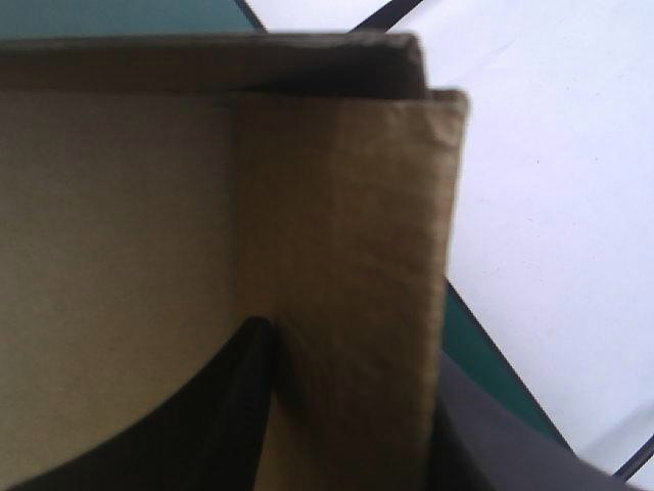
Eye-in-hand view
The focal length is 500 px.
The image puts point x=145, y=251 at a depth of 6.7 in.
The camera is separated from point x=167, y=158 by 6.4 in.
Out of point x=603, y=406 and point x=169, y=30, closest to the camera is point x=169, y=30.
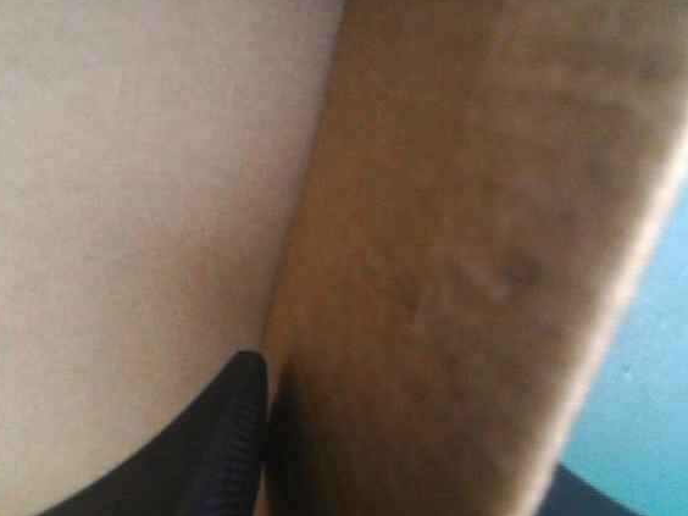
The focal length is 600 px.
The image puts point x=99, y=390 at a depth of 6.5 in.
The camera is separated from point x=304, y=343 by 4.5 in.
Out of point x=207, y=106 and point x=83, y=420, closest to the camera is point x=207, y=106.
